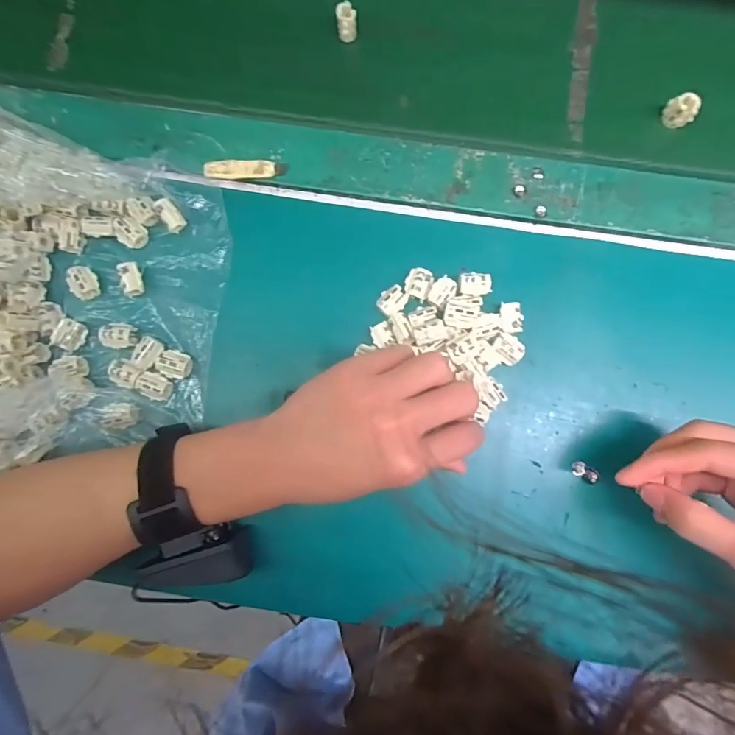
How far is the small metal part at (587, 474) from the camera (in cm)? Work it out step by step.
Edges: (571, 464), (599, 480)
Physical size: about 2.3 cm
Size in pixels = sqrt((599 - 571)^2 + (480 - 464)^2) = 32 px
Focal length: about 440 px
Depth = focal length * physical size / size in pixels = 440 * 2.3 / 32 = 31.6 cm
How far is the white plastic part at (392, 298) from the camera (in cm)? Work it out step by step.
Edges: (381, 312), (404, 290)
Physical size: about 2.3 cm
Size in pixels = sqrt((404 - 381)^2 + (312 - 290)^2) = 32 px
Depth = focal length * physical size / size in pixels = 440 * 2.3 / 32 = 31.6 cm
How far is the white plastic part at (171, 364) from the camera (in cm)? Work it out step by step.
Edges: (154, 364), (192, 364)
Physical size: about 2.8 cm
Size in pixels = 192 - 154 = 38 px
Depth = focal length * physical size / size in pixels = 440 * 2.8 / 38 = 32.4 cm
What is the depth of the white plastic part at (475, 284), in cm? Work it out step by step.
Edges: (458, 284), (492, 284)
Physical size: about 2.5 cm
Size in pixels = 492 - 458 = 34 px
Depth = focal length * physical size / size in pixels = 440 * 2.5 / 34 = 32.4 cm
